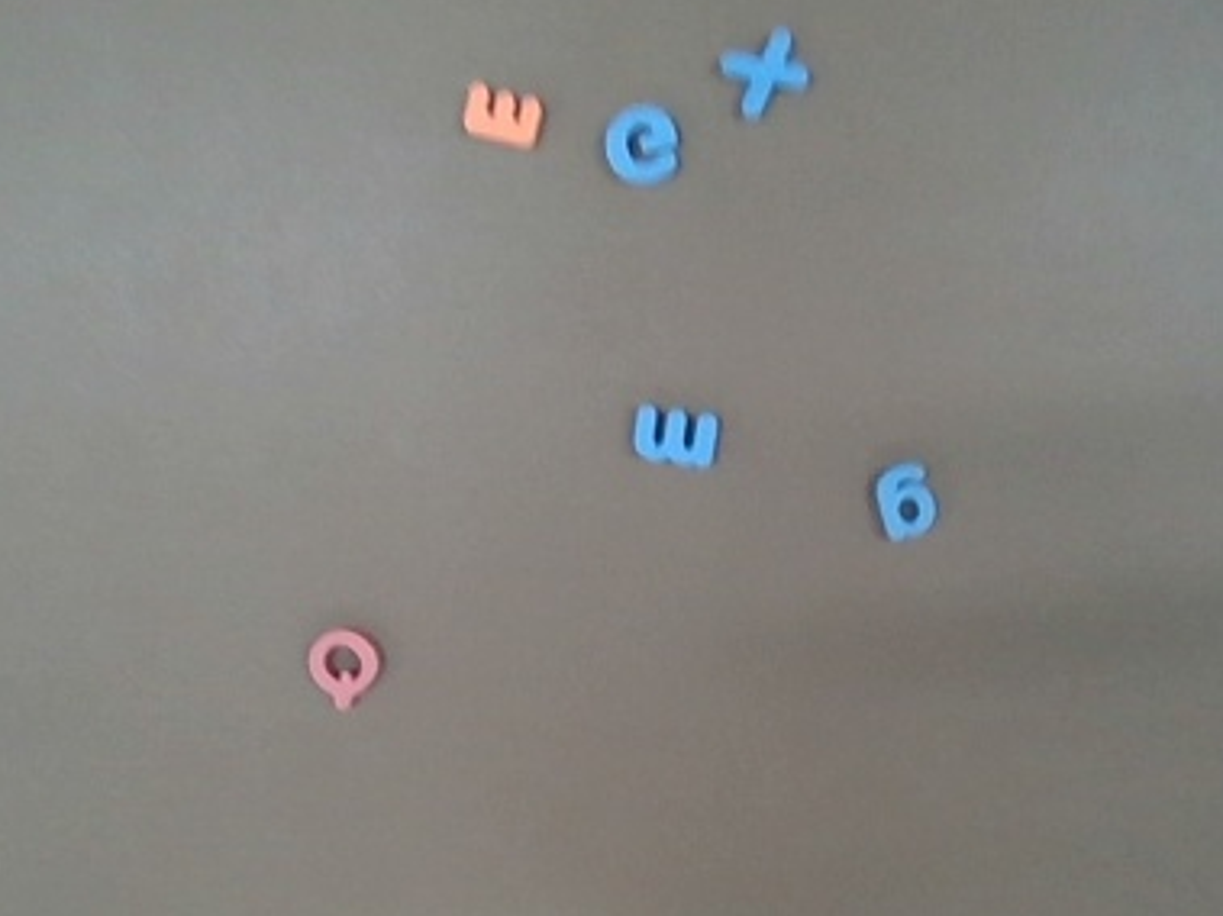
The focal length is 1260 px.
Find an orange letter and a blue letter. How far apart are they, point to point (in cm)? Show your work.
Orange letter: at (495, 114), depth ≈ 54.9 cm
Blue letter: at (646, 130), depth ≈ 55.1 cm
Offset across the image ≈ 6.7 cm
Depth offset = 55.1 − 54.9 = 0.2 cm
Total distance = √(offset across the image² + depth offset²) = √(6.7² + 0.2²) = 6.7 cm
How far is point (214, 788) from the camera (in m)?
0.617
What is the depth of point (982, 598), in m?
0.592
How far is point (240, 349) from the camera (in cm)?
57.6
